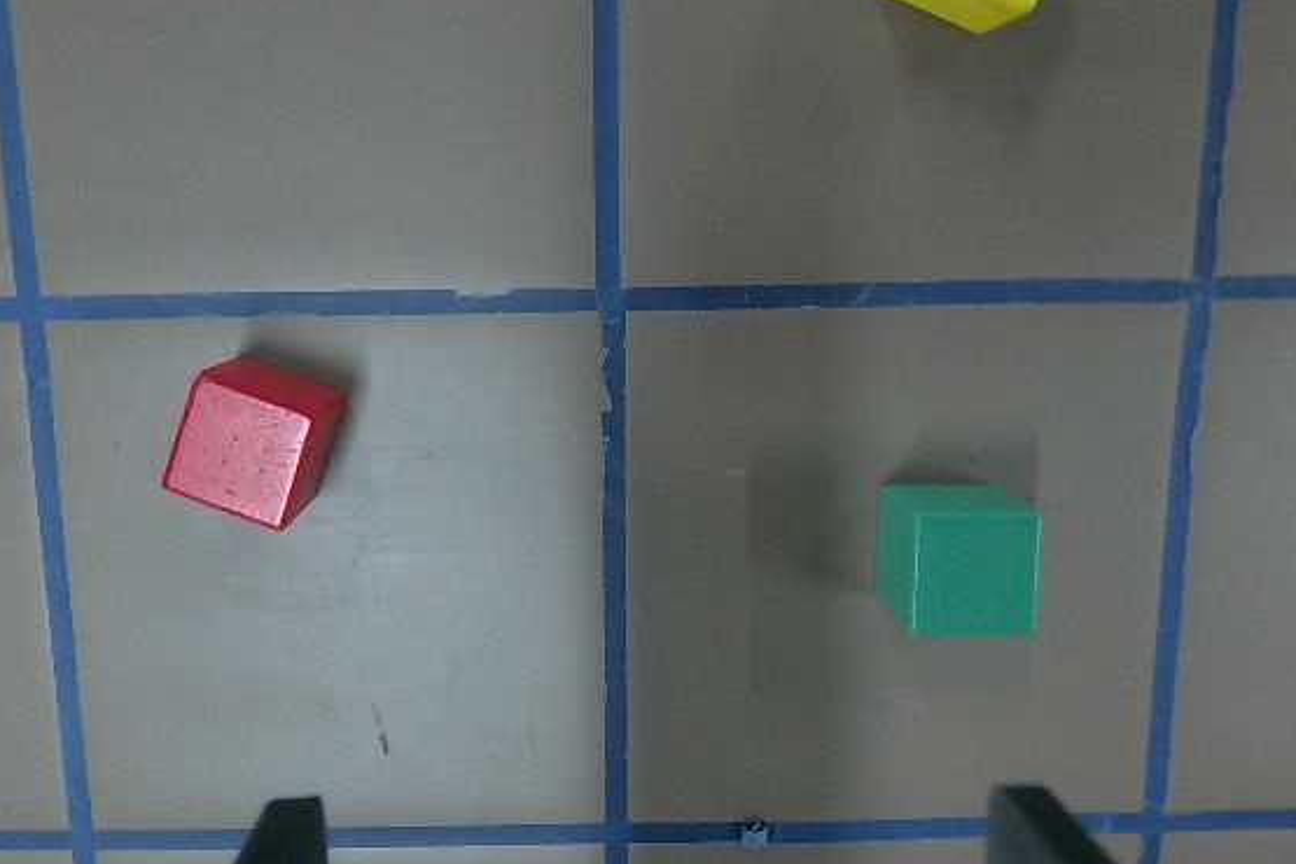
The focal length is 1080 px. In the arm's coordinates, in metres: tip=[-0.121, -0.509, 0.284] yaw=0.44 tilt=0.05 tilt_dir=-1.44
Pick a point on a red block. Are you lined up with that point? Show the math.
Red block: pixel (260, 428)
Spot straight below the gripper: (605, 458)
Gap right in the picture ≈ -0.128 m
Gap up in the picture ≈ 0.021 m
Picture right, in the arm's axes = (cos(yaw), sin(yaw)) = (cos(0.44), sin(0.44)) = (0.905, 0.426)
Picture up, in the arm's axes = (-sin(yaw), cos(yaw)) = (-0.426, 0.905)
Move = gap right × picture right + gap up × picture up = -0.128 × (0.905, 0.426) + 0.021 × (-0.426, 0.905) = (-0.125, -0.036) m
Target = tip + move = (-0.121, -0.509) + (-0.125, -0.036) = (-0.246, -0.545) m
Distance to move = √((-0.125)² + (-0.036)²) = 0.130 m
Lined up (within 0.02 m)? 0.130 ≥ 0.02, so no
